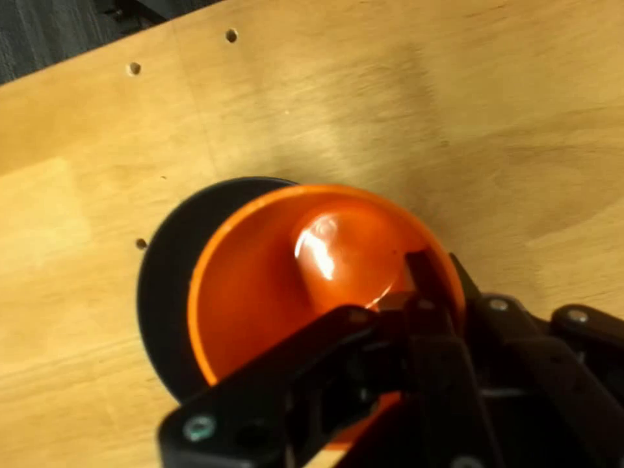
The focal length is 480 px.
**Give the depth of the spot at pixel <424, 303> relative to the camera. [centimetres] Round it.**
13 centimetres.

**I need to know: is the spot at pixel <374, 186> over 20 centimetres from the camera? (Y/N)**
Y.

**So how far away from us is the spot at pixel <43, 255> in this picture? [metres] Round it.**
0.42 metres.

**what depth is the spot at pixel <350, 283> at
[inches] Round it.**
8 inches.

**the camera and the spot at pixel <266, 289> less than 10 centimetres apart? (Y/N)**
N.

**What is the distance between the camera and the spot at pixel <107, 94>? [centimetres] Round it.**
38 centimetres.

